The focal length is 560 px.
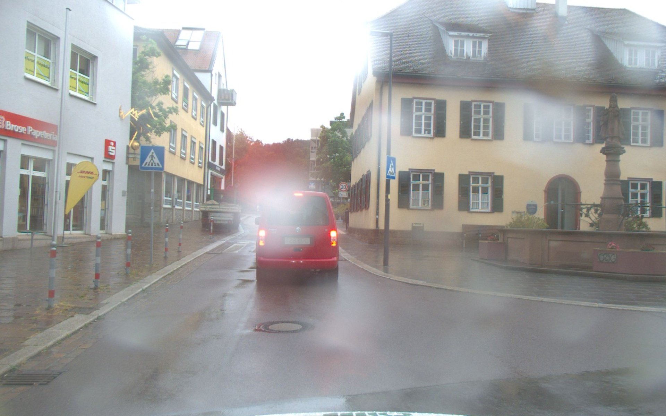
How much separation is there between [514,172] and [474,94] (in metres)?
3.75

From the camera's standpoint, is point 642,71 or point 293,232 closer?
point 293,232

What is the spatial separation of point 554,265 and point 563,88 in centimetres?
1279

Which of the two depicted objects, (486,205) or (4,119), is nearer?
(4,119)

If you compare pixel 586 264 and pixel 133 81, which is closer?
pixel 586 264

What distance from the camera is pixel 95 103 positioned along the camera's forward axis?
66.0 ft

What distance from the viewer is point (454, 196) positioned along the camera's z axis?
24617mm

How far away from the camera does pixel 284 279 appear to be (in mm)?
11301

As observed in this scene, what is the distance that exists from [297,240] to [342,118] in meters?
31.9

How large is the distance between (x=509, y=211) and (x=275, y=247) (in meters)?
16.3

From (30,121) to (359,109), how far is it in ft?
63.2

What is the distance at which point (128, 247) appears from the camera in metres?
11.7

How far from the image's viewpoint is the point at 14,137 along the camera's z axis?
1599 centimetres

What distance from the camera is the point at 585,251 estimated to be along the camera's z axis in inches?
553

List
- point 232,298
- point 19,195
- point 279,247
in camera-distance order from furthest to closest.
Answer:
point 19,195 > point 279,247 > point 232,298

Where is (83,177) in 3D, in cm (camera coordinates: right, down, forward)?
(-832, -83, 1824)

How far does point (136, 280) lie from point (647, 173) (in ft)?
74.9

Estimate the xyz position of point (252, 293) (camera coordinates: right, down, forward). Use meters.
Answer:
(-1.67, 1.65, 10.91)

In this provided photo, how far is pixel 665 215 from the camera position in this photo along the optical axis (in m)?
25.1

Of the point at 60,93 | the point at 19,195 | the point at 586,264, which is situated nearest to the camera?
the point at 586,264

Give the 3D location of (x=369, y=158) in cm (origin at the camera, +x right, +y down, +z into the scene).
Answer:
(146, -207, 2644)

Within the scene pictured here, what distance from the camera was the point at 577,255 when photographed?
46.5ft

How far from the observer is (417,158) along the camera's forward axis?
2459 cm
